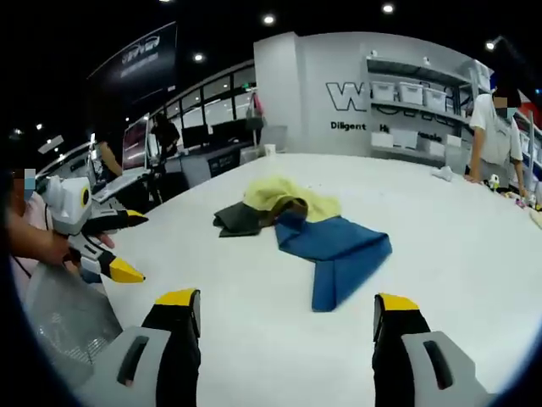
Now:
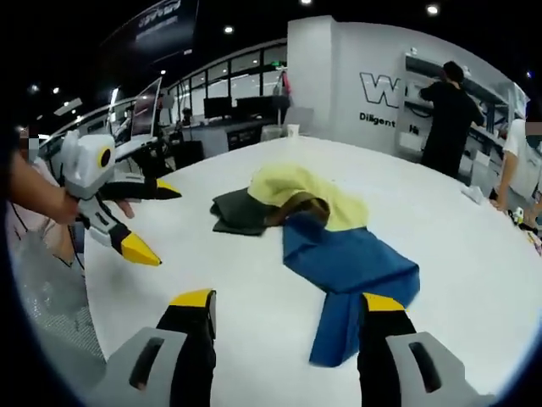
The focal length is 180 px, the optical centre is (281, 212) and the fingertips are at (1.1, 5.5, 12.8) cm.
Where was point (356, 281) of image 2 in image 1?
[337, 251]
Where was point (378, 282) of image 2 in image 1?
[354, 250]
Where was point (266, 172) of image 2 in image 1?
[255, 185]
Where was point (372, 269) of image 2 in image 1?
[348, 242]
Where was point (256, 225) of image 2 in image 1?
[253, 228]
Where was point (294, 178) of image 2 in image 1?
[278, 187]
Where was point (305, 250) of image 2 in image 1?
[294, 238]
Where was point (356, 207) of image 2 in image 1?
[330, 202]
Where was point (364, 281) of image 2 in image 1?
[343, 251]
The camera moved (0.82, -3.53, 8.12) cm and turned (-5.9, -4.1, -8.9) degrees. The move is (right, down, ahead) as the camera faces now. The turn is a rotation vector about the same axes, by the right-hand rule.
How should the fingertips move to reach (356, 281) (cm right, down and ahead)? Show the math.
In image 1: (337, 251)
Lens distortion: too large to triangulate
Depth: about 19.4 cm
Right of the camera: about 9.2 cm
Down from the camera: about 8.5 cm
Offset = (right, down, depth) - fingertips = (9.2, 8.5, 19.4) - (1.1, 5.5, 12.8) = (8.1, 3.0, 6.6) cm
Between the fingers? no
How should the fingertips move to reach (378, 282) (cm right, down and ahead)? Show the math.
In image 1: (354, 250)
Lens distortion: too large to triangulate
Depth: about 19.2 cm
Right of the camera: about 12.3 cm
Down from the camera: about 9.0 cm
Offset = (right, down, depth) - fingertips = (12.3, 9.0, 19.2) - (1.1, 5.5, 12.8) = (11.2, 3.5, 6.4) cm
Between the fingers? no
